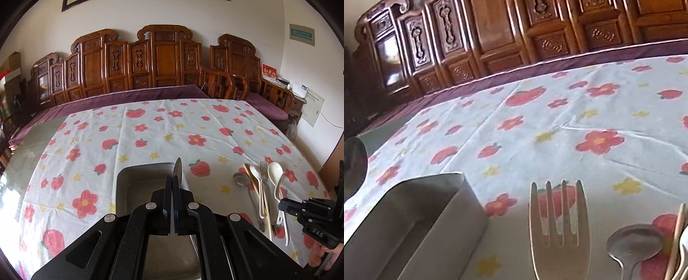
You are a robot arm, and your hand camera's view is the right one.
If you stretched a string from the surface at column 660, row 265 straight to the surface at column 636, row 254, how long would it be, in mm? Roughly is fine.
19 mm

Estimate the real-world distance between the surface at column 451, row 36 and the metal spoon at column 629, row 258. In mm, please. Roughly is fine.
1524 mm

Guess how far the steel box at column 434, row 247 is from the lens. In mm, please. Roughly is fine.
242 mm

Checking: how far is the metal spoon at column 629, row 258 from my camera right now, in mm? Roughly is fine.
208 mm

